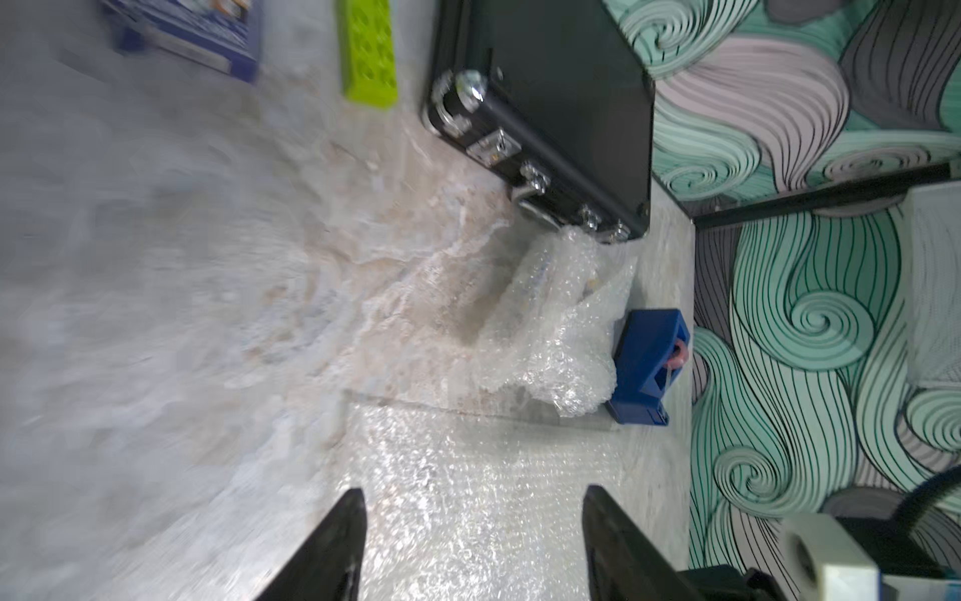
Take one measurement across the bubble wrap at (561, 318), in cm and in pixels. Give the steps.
Actual size ~ 13.6 cm
Edge pixels: (534, 397), (590, 236)
Size in pixels = sqrt((590 - 534)**2 + (397 - 236)**2) = 170 px
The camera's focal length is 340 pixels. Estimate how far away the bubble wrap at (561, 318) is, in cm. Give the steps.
Distance from the camera = focal length * actual size / size in pixels = 340 * 13.6 / 170 = 27.2 cm
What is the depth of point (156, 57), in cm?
17.1
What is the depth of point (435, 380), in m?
0.270
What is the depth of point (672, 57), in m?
0.439
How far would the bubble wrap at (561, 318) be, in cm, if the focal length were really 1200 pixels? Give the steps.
Distance from the camera = focal length * actual size / size in pixels = 1200 * 13.6 / 170 = 96.0 cm
